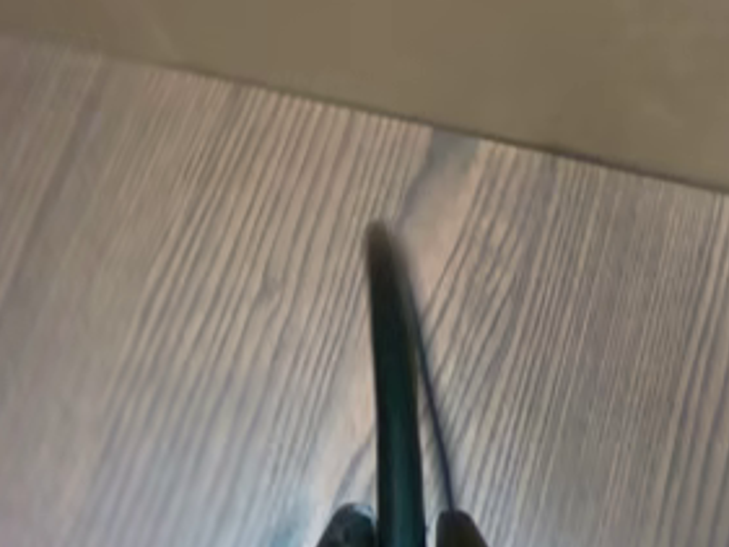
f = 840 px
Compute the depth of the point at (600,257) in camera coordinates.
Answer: 17.4 inches
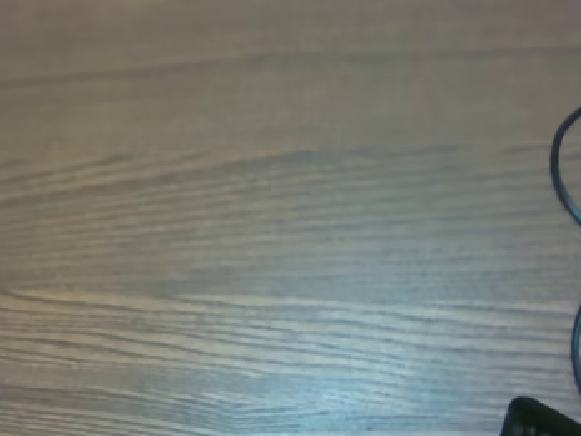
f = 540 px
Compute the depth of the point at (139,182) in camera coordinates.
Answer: 17.0 inches
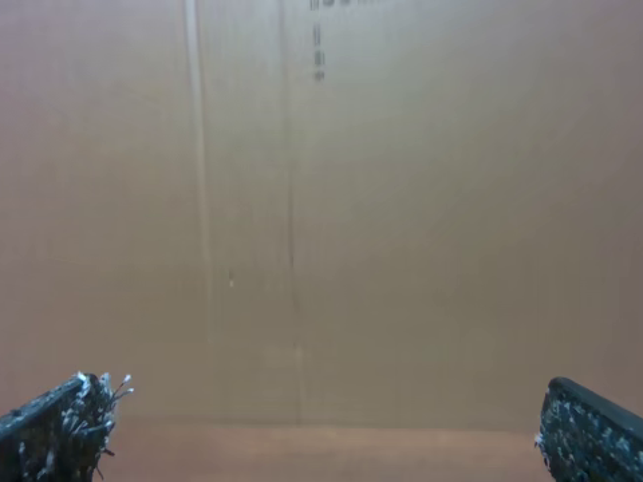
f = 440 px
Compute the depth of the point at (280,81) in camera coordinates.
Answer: 24.8 inches
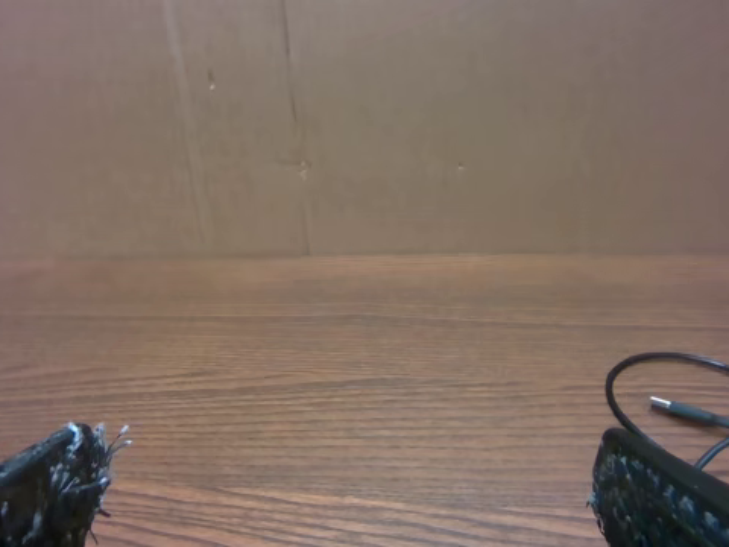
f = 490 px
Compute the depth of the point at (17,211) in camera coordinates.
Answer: 27.4 inches
